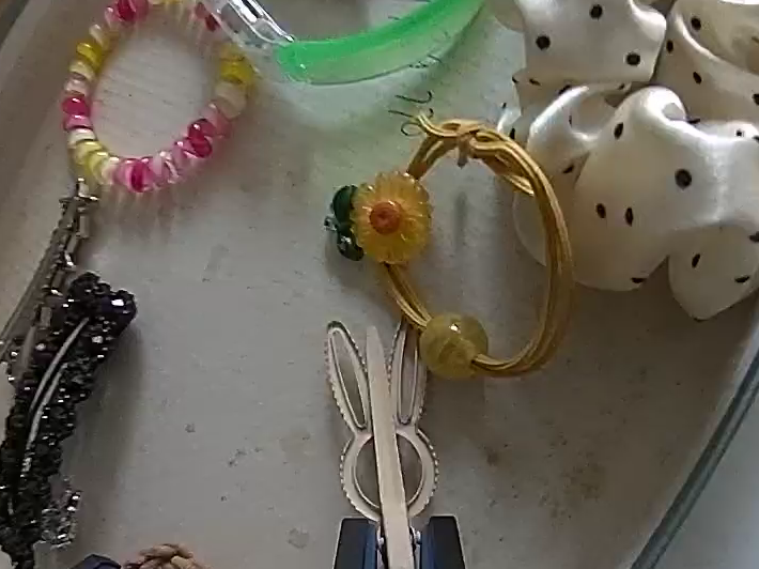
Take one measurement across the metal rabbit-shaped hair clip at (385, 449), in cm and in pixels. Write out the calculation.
True size ≈ 1.7 cm
Endpoints: (343, 454), (428, 444)
Size in pixels = √((428 - 343)² + (454 - 444)²) = 86 px
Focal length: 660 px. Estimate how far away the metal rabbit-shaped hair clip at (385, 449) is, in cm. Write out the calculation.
Distance from the camera = focal length · true size / size in pixels = 660 · 1.7 / 86 = 13.0 cm
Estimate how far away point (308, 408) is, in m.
0.147
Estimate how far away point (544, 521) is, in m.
0.132
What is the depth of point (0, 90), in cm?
16.0
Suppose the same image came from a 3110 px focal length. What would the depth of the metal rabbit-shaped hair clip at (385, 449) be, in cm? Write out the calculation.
Distance from the camera = focal length · true size / size in pixels = 3110 · 1.7 / 86 = 61.5 cm
